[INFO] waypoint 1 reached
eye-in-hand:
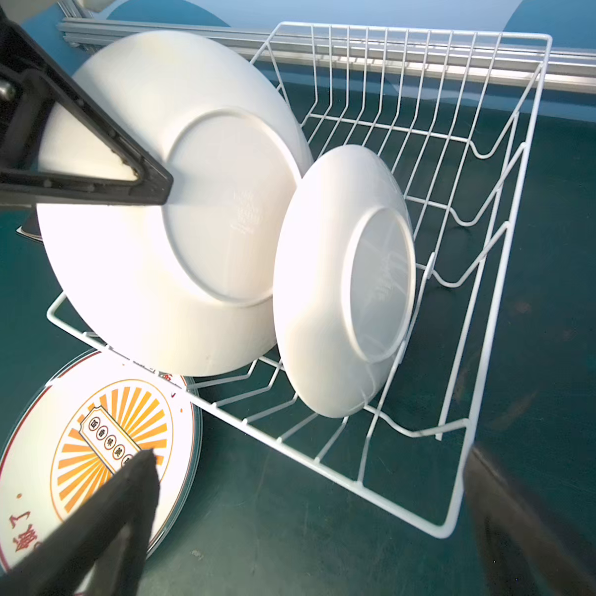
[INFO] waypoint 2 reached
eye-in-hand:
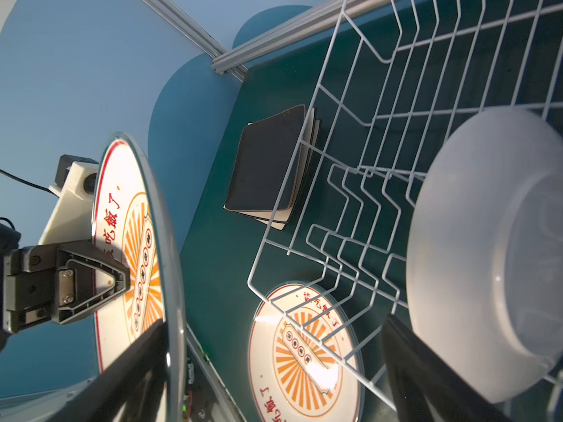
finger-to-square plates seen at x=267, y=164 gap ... 0.409 meters
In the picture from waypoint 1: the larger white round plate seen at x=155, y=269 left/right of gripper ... left
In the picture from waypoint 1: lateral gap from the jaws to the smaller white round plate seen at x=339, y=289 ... 0.025 meters to the right
